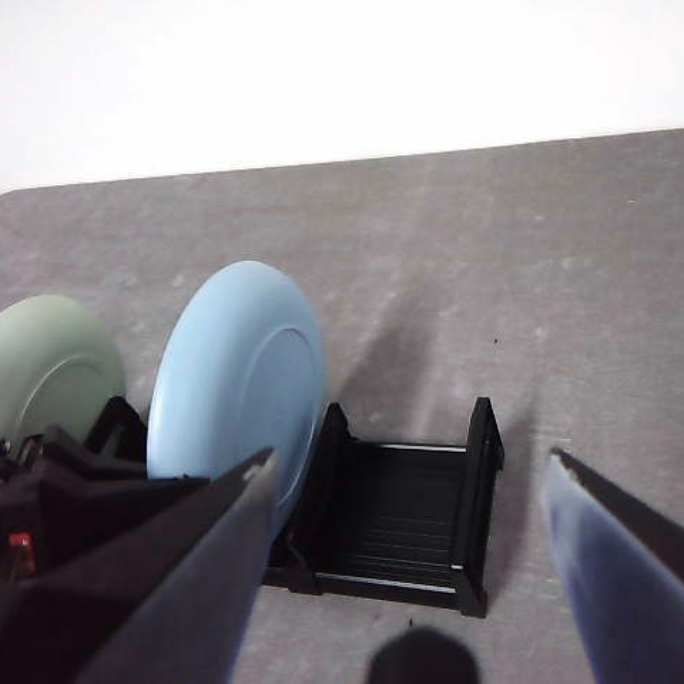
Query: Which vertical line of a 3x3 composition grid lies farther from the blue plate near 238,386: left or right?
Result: right
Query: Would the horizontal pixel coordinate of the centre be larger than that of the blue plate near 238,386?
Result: yes
